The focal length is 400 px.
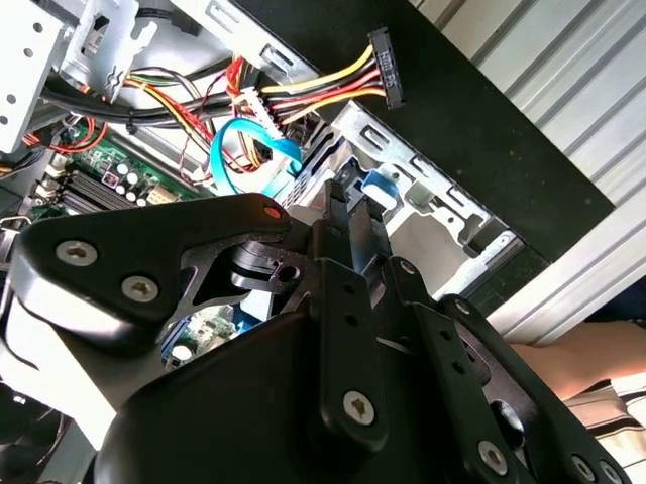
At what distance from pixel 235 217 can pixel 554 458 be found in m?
0.088

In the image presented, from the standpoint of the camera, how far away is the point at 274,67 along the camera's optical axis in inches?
5.67

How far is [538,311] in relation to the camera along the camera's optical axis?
0.431 meters

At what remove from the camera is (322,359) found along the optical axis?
2.77 inches

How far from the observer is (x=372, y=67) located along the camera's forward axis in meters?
0.132

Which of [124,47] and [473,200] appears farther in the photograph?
[124,47]

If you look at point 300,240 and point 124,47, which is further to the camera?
point 124,47

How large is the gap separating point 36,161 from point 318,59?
294 mm

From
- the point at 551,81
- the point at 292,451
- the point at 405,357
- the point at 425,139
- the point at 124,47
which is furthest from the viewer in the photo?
the point at 551,81

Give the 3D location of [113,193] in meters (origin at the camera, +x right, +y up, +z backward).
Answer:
(-0.169, 0.038, -0.321)

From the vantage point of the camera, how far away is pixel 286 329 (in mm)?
83

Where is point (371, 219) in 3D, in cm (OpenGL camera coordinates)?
(1.9, 0.8, -15.4)

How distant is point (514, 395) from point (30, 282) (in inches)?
4.14

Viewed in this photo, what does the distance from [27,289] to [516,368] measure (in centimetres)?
11.0

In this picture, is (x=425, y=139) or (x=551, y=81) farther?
(x=551, y=81)

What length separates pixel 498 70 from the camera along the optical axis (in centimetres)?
30.8

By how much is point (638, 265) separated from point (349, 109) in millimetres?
410

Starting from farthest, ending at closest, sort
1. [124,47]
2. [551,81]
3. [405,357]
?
[551,81] > [124,47] > [405,357]

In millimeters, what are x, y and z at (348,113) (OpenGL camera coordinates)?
(10, 49, -153)

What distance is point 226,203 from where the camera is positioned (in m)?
0.106

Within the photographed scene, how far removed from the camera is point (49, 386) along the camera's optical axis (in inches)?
2.81

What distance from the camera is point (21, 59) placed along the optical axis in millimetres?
145
